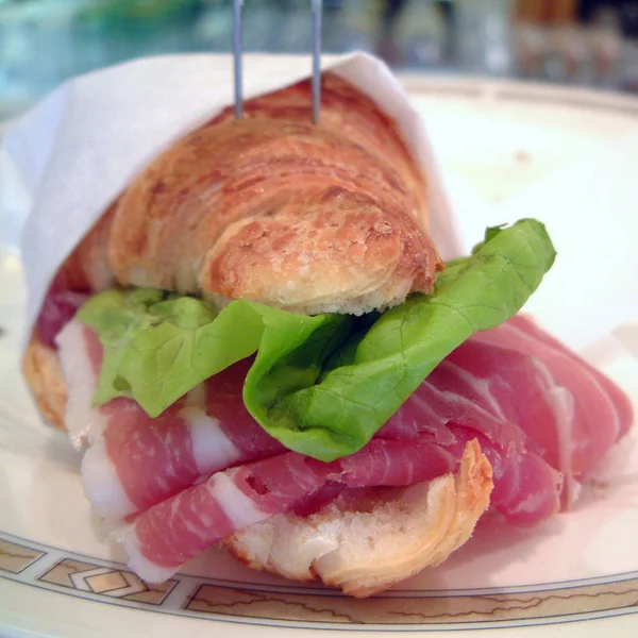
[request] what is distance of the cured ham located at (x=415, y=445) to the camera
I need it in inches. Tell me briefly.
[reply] About 8.8 in.
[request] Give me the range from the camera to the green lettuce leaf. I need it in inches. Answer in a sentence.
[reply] That's 9.0 in.
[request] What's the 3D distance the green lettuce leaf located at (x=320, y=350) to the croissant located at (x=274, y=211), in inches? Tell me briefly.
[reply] Approximately 1.4 in.
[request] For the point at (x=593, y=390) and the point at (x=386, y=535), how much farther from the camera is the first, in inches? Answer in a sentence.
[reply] That's about 1.5 in.
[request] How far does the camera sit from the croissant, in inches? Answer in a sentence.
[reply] It's 9.8 in away.
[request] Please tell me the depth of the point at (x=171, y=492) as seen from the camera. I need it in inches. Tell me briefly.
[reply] Depth: 9.1 in.
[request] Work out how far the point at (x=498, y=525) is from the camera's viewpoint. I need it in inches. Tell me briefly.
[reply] Around 9.4 in.
